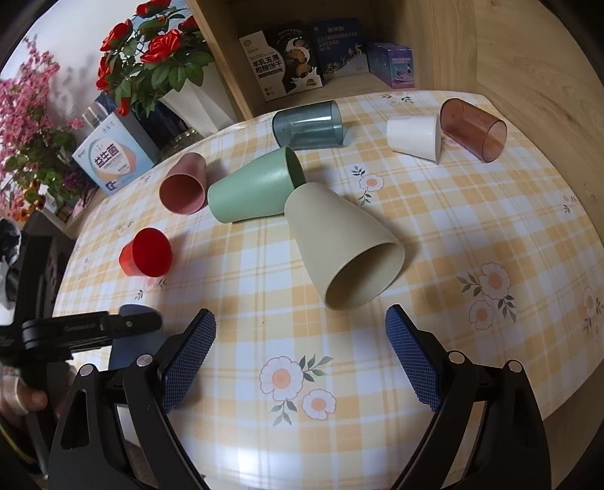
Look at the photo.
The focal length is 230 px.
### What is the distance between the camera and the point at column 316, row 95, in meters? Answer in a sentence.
Its depth is about 0.517 m.

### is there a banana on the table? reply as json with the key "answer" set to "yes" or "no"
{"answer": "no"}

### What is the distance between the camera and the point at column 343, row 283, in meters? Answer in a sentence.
It's about 0.196 m away.

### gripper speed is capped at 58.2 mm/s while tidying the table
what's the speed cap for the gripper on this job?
58.2 mm/s

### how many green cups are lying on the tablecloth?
there is one green cup.

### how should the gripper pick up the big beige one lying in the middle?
close gently around its sides so it doesn't get squashed or roll away.

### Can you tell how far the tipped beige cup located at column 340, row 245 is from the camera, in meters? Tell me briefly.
Approximately 0.151 m.

